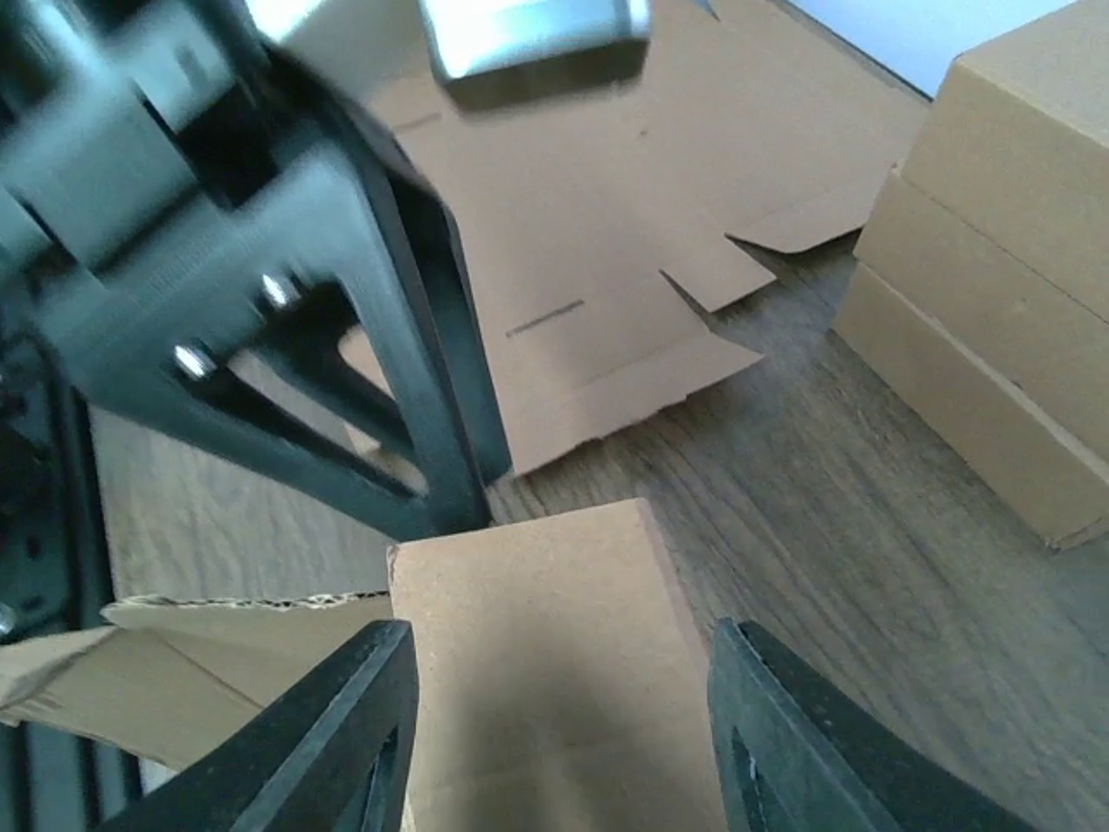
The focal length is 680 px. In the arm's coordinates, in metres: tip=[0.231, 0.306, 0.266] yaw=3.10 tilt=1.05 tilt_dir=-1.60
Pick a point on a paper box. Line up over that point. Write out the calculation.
Paper box: at (1011, 151)
Spot straight below the gripper: (563, 691)
Offset right in the picture ≈ 0.191 m
Offset up in the picture ≈ 0.234 m
Picture right, in the arm's axes = (cos(yaw), sin(yaw)) = (cos(3.10), sin(3.10)) = (-0.999, 0.042)
Picture up, in the arm's axes = (-sin(yaw), cos(yaw)) = (-0.042, -0.999)
Move = offset right × picture right + offset up × picture up = 0.191 × (-0.999, 0.042) + 0.234 × (-0.042, -0.999) = (-0.201, -0.226) m
Target = tip + move = (0.231, 0.306) + (-0.201, -0.226) = (0.030, 0.080) m
Distance to move = √((-0.201)² + (-0.226)²) = 0.302 m
Lined up already (within 0.02 m)? 0.302 ≥ 0.02, so no
